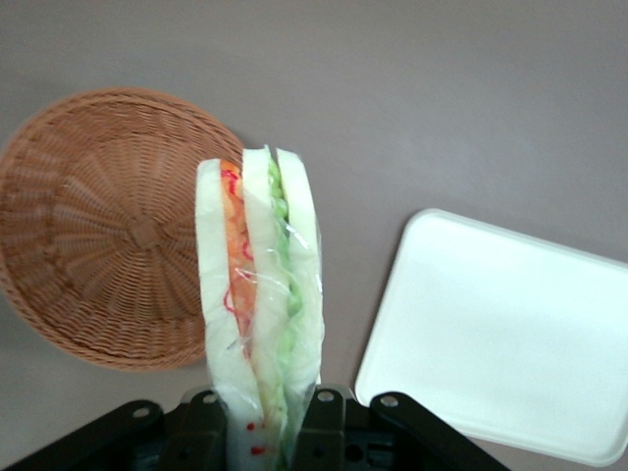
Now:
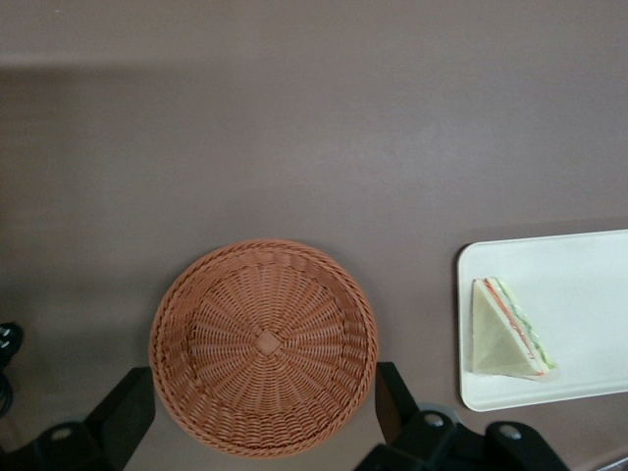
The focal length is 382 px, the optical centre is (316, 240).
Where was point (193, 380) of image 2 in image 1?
[46, 243]
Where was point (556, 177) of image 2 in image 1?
[565, 170]
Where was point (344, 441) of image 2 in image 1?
[203, 384]
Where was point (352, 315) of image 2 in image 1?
hidden
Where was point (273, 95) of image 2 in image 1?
out of view
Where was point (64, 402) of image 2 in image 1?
out of view
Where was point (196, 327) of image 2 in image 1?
[70, 183]
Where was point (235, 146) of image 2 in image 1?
out of view
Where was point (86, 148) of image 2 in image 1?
out of view
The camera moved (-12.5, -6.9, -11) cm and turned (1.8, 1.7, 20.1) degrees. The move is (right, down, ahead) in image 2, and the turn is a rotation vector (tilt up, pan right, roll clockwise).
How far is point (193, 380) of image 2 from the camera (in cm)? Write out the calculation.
Match in image 1: (46, 243)
Lens distortion: small
With the camera's turn undone = (46, 243) rotated by (-1.8, -1.7, -20.1) degrees = (48, 352)
Disparity in x = 48 - 193 = -145 px
Pixels from centre = 48 - 316 = -268 px
Depth = (focal length * move right - pixels from centre * move ahead) / disparity = (382 * (-12.5) - (-268) * (-11)) / (-145) = (-4775 - 2948) / (-145) = -7723 / (-145) = 53.3 cm
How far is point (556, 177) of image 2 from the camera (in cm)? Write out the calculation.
Match in image 1: (565, 170)
Lens distortion: small
With the camera's turn undone = (565, 170) rotated by (-1.8, -1.7, -20.1) degrees = (511, 106)
Disparity in y = 106 - 177 = -71 px
Pixels from centre = 106 - 240 = -134 px
Depth = (focal length * move down - pixels from centre * move ahead) / disparity = (382 * (-6.9) - (-134) * (-11)) / (-71) = (-2635.8 - 1474) / (-71) = -4109.8 / (-71) = 57.9 cm
